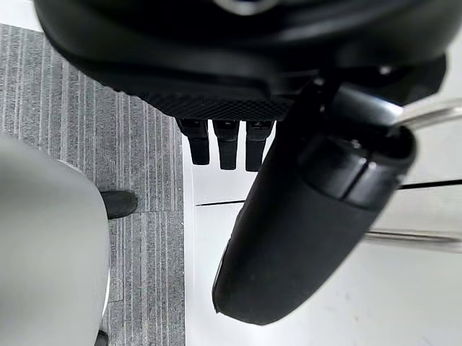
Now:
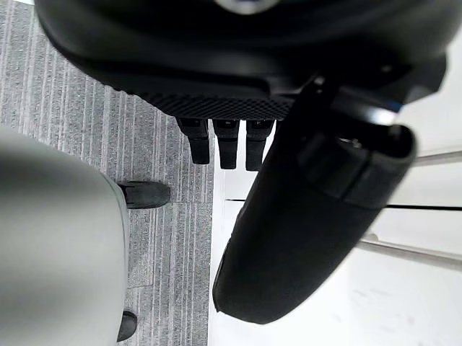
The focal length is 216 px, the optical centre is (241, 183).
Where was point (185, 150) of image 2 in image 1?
[151, 158]
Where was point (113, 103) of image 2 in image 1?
[71, 114]
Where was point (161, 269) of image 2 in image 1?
[131, 282]
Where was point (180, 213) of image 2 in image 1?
[150, 222]
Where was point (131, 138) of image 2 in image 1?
[92, 149]
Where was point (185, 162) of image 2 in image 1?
[151, 171]
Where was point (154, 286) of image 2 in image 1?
[124, 301]
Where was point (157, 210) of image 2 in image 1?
[123, 221]
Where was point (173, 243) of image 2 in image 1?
[144, 254]
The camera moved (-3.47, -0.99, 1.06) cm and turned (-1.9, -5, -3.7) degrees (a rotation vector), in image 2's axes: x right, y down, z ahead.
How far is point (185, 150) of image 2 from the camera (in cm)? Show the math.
Match in image 1: (151, 158)
Lens distortion: small
Corrected for the turn = (151, 158) rotated by (1.9, 5, 3.7) degrees = (174, 147)
Parallax in x = 174 − 185 = -11 px
Pixels from centre = 174 − 241 = -67 px
Depth = (focal length × move right − pixels from centre × move ahead) / parallax = (216 × (-3.47) − (-67) × 1.06) / (-11) = (-749.52 − (-71.02)) / (-11) = -678.5 / (-11) = 61.7 cm
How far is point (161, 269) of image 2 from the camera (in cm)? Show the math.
Match in image 1: (131, 282)
Lens distortion: small
Corrected for the turn = (131, 282) rotated by (1.9, 5, 3.7) degrees = (150, 263)
Parallax in x = 150 − 161 = -11 px
Pixels from centre = 150 − 241 = -91 px
Depth = (focal length × move right − pixels from centre × move ahead) / parallax = (216 × (-3.47) − (-91) × 1.06) / (-11) = (-749.52 − (-96.46)) / (-11) = -653.06 / (-11) = 59.4 cm
